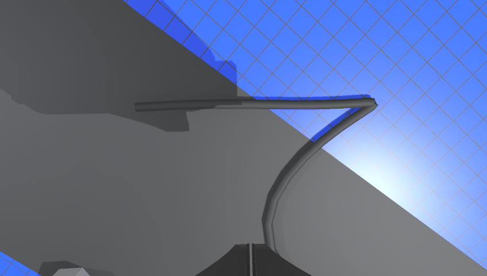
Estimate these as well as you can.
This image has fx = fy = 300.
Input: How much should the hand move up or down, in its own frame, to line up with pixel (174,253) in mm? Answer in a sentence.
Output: In the end effector frame, the vertical misalignment between the approach axis and pixel (174,253) is 55 millimetres down.
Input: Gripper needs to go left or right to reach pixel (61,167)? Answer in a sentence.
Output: With respect to the fingers, pixel (61,167) is located on the left.
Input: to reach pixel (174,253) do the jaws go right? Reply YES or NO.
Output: NO.
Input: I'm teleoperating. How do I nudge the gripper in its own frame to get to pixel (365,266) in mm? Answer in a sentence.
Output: Using the gripper's own axes, the move from the fingertips to pixel (365,266) is 88 millimetres to the right, 65 millimetres down and 84 millimetres forward.
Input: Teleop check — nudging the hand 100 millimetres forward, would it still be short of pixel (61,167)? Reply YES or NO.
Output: NO.
